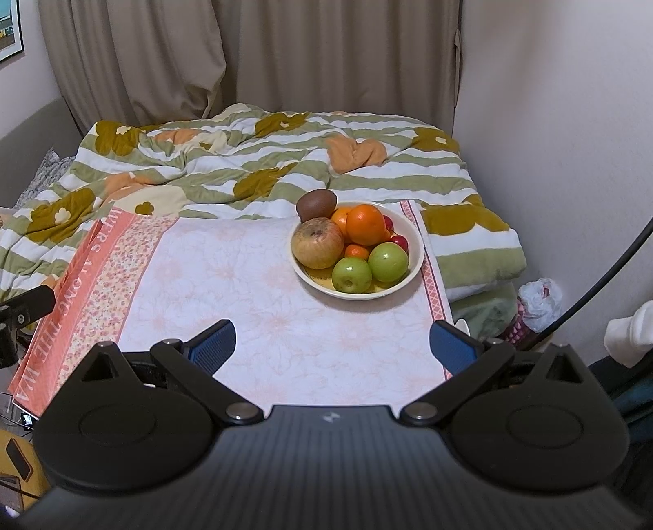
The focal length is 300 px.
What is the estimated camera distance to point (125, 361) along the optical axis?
0.227ft

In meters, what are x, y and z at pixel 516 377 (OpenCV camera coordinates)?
(0.057, 0.039, 0.075)

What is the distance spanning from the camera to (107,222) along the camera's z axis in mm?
532

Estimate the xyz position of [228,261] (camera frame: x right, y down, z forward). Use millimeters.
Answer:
(-161, 18, 468)

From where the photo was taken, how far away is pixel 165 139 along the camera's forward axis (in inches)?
42.26

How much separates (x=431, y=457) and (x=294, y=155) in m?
1.060

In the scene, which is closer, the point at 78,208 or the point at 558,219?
the point at 558,219

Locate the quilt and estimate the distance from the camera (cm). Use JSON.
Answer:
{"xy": [245, 163], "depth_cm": 103.1}

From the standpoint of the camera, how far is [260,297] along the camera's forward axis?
42.3 cm

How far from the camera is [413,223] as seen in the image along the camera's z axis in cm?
51.9

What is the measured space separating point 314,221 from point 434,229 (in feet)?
1.191

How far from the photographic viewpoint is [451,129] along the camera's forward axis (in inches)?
54.12

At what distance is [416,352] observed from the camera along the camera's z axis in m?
0.359

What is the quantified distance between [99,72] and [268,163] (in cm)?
121.8

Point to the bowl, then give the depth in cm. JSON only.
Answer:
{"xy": [416, 261], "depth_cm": 42.8}

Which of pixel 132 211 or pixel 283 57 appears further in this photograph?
pixel 283 57

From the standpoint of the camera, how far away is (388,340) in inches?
14.69

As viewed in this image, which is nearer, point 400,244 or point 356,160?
point 400,244

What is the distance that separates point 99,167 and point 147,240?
32.95 inches

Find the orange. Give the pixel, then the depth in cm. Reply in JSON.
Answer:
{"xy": [365, 224], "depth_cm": 41.6}

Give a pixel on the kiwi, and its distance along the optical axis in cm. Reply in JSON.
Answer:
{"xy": [316, 205], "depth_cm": 45.5}
